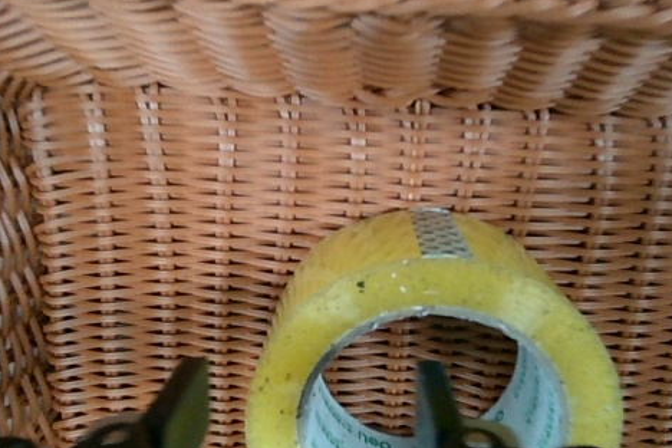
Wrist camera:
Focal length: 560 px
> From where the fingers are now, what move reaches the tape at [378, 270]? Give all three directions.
It's 1.9 centimeters to the right, 4.2 centimeters up and 0.4 centimeters back.
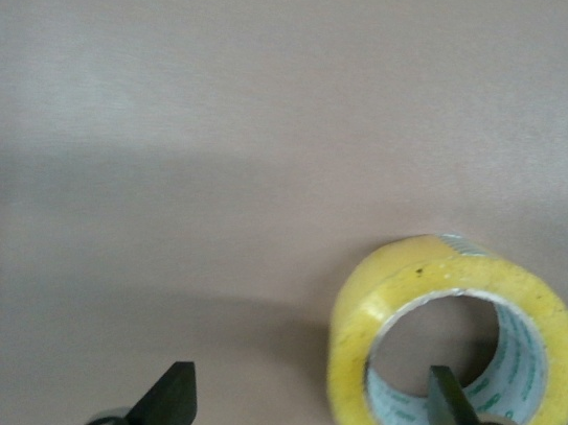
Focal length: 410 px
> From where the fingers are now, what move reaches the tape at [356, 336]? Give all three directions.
It's 1.7 centimeters to the right, 2.3 centimeters up and 0.4 centimeters back.
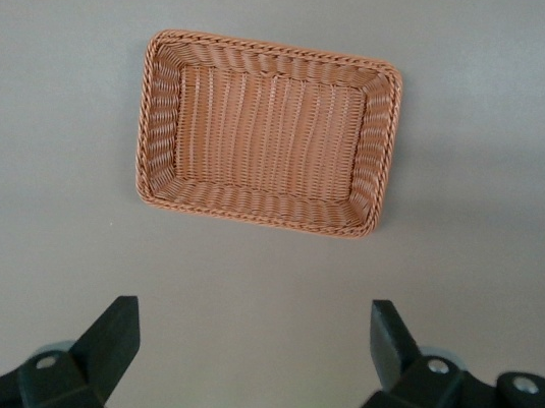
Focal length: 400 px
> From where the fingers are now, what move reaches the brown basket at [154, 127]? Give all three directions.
It's 16.8 centimeters to the left, 9.0 centimeters up and 40.0 centimeters forward.
